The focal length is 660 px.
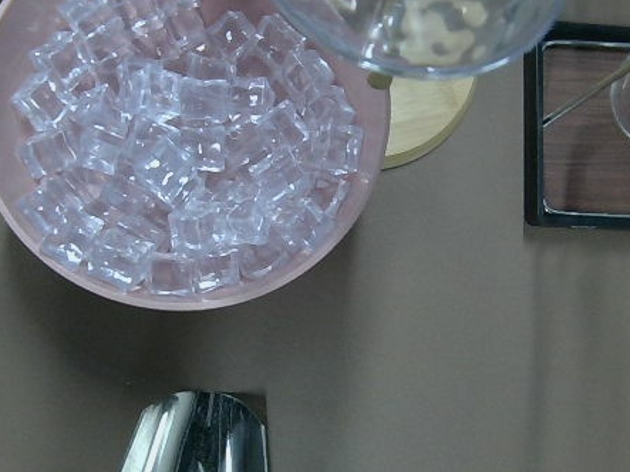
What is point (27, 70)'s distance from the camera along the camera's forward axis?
32.9cm

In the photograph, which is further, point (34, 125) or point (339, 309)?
point (339, 309)

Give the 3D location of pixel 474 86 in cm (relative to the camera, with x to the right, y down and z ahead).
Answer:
(10.2, -9.6, 42.7)

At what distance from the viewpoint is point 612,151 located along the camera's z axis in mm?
430

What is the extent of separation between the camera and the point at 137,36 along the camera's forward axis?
35.4 cm

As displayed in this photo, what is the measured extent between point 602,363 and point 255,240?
236mm

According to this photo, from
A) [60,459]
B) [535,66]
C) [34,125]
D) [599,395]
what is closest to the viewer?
[34,125]

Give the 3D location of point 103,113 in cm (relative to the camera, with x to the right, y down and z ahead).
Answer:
(-11.0, -6.4, 34.1)

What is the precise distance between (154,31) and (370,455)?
0.271m

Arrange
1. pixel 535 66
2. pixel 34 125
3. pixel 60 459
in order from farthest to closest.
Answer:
1. pixel 535 66
2. pixel 60 459
3. pixel 34 125

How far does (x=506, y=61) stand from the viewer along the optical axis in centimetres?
15.7

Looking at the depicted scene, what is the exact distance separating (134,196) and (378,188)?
155 millimetres

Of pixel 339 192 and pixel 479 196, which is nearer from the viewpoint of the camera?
pixel 339 192

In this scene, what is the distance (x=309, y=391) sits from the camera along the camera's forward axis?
0.390m

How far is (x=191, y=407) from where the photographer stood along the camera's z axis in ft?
1.207

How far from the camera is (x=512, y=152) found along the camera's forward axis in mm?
426

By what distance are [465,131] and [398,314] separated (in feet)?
0.411

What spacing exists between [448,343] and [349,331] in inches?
2.43

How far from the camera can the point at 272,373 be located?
0.389 metres

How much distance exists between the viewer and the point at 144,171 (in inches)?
13.34

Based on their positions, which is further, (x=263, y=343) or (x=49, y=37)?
(x=263, y=343)

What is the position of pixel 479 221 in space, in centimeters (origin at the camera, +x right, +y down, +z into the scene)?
(10.3, -0.9, 41.7)

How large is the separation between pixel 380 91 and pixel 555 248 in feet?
0.557
